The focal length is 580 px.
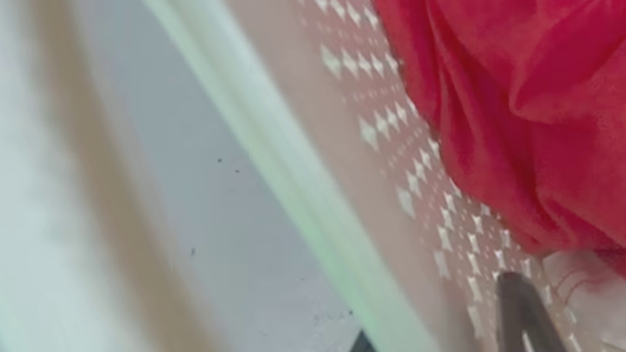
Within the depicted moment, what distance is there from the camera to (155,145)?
9.58 inches

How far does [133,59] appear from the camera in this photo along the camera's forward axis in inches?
9.52

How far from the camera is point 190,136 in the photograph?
0.789 ft

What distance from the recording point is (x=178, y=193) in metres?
0.245

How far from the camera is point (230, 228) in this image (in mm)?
243

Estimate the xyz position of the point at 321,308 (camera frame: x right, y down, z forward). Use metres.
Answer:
(0.003, 0.053, 0.238)

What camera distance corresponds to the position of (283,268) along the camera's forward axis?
0.240 metres

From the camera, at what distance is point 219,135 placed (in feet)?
0.777

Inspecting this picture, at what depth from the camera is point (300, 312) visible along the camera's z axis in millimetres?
241

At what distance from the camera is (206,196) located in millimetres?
243
